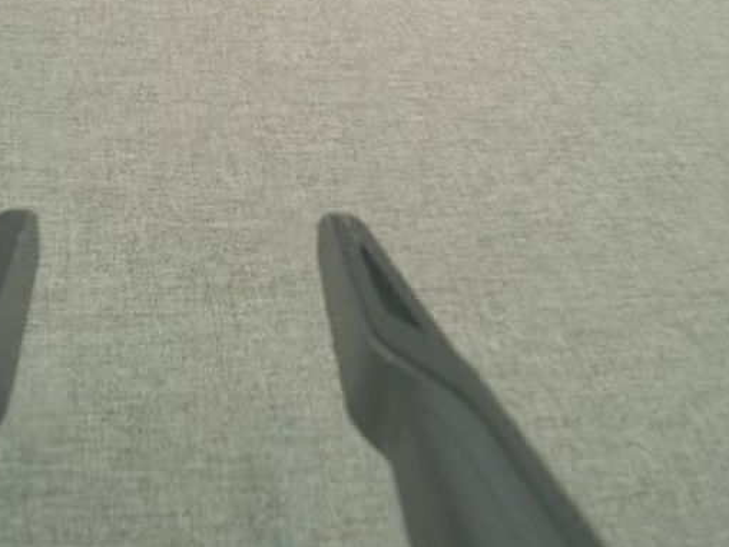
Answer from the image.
- Estimate the camera's range to the surface at <685, 242>.
- 21.9 cm
- Let me know the depth of the surface at <268, 225>.
- 17.9 cm
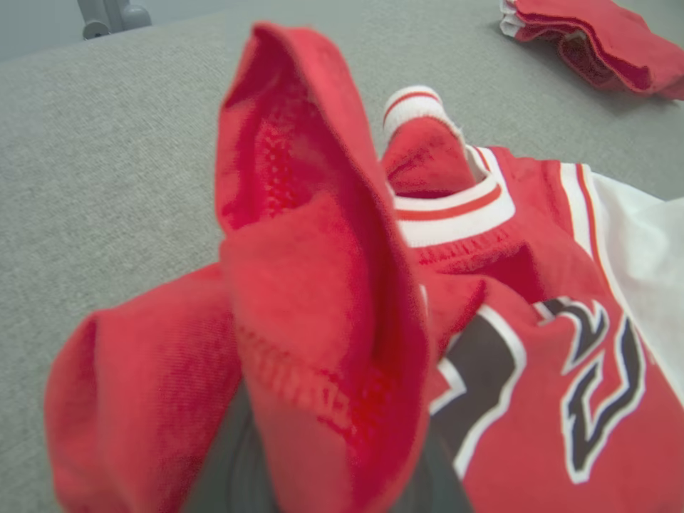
- Estimate the camera's range to the surface at <161, 229>.
- 14.3 cm
- Let me know the depth of the surface at <36, 152>.
- 15.1 cm
